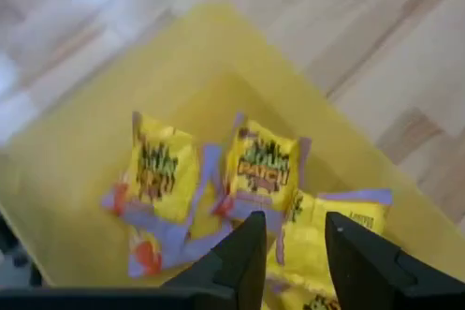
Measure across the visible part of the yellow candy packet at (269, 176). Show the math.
Actual span ≈ 5.6 cm
Opposite edges: (225, 163), (300, 186)
Span in pixels = √((300 − 225)² + (186 − 163)²) = 78 px
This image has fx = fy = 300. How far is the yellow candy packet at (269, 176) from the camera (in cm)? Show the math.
Distance from the camera = focal length × actual span / span in pixels = 300 × 5.6 / 78 = 21.5 cm
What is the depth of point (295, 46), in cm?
26.4
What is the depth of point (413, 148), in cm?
24.1
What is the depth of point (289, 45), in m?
0.26
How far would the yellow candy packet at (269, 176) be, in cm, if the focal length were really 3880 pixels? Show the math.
Distance from the camera = focal length × actual span / span in pixels = 3880 × 5.6 / 78 = 278.6 cm
